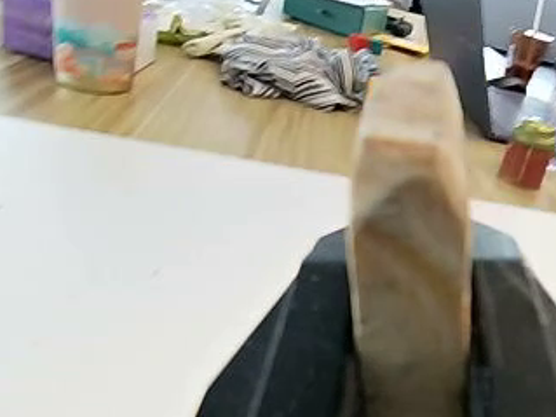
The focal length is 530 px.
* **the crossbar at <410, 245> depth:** 5.8 centimetres
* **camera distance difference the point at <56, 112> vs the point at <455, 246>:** 41.4 centimetres
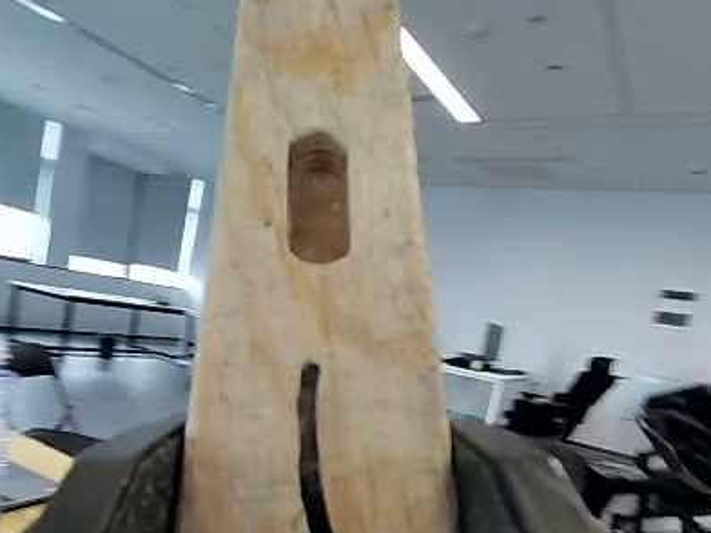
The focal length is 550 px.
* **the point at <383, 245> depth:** 9.1 centimetres
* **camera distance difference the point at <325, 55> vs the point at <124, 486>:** 4.6 centimetres
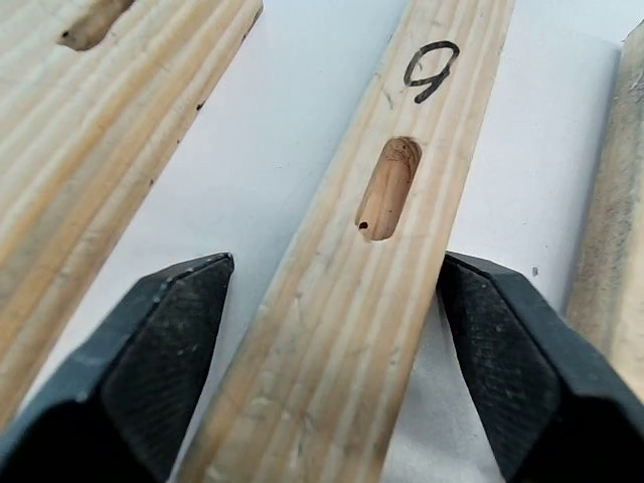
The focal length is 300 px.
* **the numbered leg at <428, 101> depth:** 10.2 centimetres
